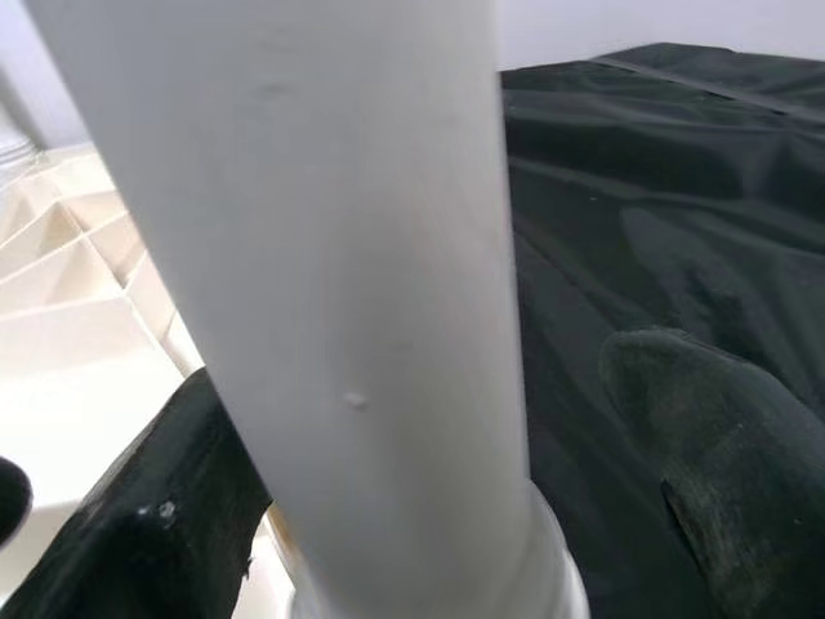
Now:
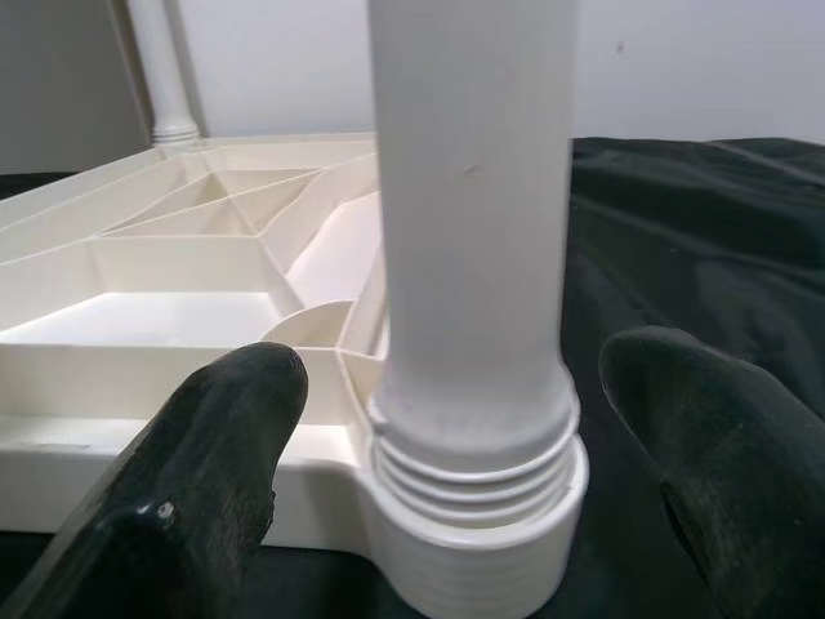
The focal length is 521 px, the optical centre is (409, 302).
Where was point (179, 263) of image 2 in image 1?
[33, 349]
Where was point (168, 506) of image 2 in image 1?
on the gripper
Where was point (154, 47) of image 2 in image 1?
out of view
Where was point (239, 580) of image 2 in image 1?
on the gripper
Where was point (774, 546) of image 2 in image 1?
on the gripper
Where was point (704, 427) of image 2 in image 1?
on the gripper
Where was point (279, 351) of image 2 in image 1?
on the gripper
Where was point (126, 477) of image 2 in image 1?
on the gripper
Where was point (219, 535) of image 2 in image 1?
on the gripper
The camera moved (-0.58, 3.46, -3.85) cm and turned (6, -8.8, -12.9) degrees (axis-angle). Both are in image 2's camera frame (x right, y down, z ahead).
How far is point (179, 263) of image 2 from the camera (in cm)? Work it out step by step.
Same point in image 1: (33, 349)
Lens distortion: small
With the camera's turn undone = (33, 349) rotated by (-6, 8.8, 12.9) degrees = (134, 327)
Parallax in y = 327 - 263 = 64 px
Pixels from centre = 327 - 302 = 25 px
Depth = (focal length * move down - pixels from centre * move ahead) / parallax = (521 * 3.46 - 25 * (-3.85)) / 64 = (1802.66 - (-96.25)) / 64 = 1898.91 / 64 = 29.7 cm
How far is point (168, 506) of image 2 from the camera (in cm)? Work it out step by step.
Same point in image 1: it moves with the camera, so can't triangulate
Estimated depth ≈ 5.8 cm
